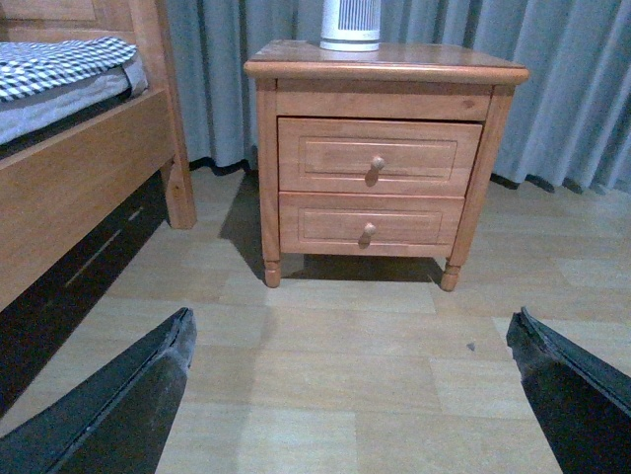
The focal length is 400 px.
Of the two, the spot at (69, 203) and the spot at (310, 237), which one is farther back?
1) the spot at (310, 237)
2) the spot at (69, 203)

1

For this image, determine the depth of the wooden bed at pixel (89, 167).
1) 61.6 cm
2) 30.2 cm
3) 88.1 cm
4) 43.2 cm

1

Is it more than 31 cm from the camera to the spot at (67, 98)?
1) No
2) Yes

2

Depth estimate for the spot at (83, 40), please.
1) 79.5 cm
2) 148.7 cm

1

Relative to the camera, is the spot at (557, 76) nearer than the spot at (360, 405)?
1) Yes
2) No

2

